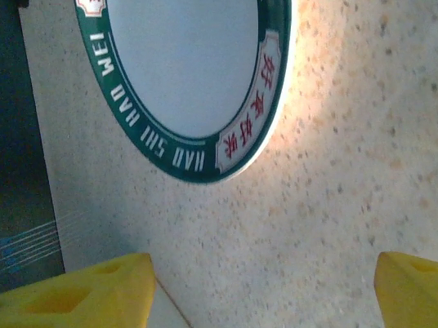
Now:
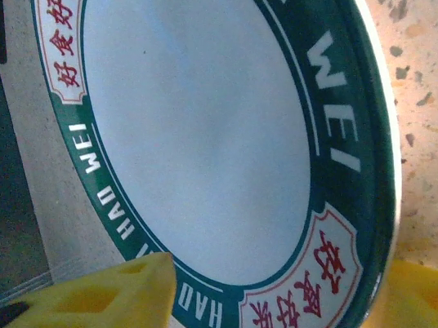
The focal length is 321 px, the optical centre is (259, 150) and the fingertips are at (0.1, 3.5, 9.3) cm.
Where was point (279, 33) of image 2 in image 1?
out of view
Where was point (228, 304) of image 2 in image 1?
[208, 150]
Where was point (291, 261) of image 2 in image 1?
[249, 90]
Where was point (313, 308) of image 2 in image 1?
[260, 112]
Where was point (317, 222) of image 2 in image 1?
[262, 49]
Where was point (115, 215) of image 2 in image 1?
[125, 108]
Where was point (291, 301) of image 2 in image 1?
[248, 119]
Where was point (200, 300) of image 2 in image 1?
[189, 156]
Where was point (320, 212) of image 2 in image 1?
[263, 40]
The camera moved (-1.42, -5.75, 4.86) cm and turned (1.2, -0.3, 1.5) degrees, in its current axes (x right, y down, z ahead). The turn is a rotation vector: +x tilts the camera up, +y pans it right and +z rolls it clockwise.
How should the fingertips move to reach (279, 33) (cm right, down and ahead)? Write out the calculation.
Same point in image 1: out of view, so can't triangulate
Depth by eye ≈ 7.4 cm
Right of the camera = (x − centre x) × depth / focal length = (279 − 259) × 7.4 / 321 = 0.5 cm
Down from the camera = (y − centre y) × depth / focal length = (33 − 150) × 7.4 / 321 = -2.7 cm
From the fingertips = (right, down, depth) − fingertips = (0.5, -2.7, 7.4) − (0.1, 3.5, 9.3) = (0.4, -6.2, -1.9) cm
Would the fingertips close on that exact spot? no
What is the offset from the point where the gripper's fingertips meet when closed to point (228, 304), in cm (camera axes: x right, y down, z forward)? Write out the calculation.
Same point in image 1: (208, 150)
Lens distortion: small
With the camera's turn undone = (208, 150) rotated by (-1.2, 0.3, -1.5) degrees = (210, 158)
Shift in y = 158 − 304 = -146 px
Pixels from centre = 158 − 150 = 8 px
Depth = (focal length × move down − pixels from centre × move ahead) / shift = (321 × (-5.75) − 8 × 4.86) / (-146) = (-1845.75 − 38.88) / (-146) = -1884.63 / (-146) = 12.9 cm
Right of the camera = (x − centre x) × depth / focal length = (228 − 259) × 12.9 / 321 = -1.2 cm
Down from the camera = (y − centre y) × depth / focal length = (304 − 150) × 12.9 / 321 = 6.2 cm
From the fingertips = (right, down, depth) − fingertips = (-1.2, 6.2, 12.9) − (0.1, 3.5, 9.3) = (-1.3, 2.7, 3.6) cm
Would the fingertips close on that exact spot? no
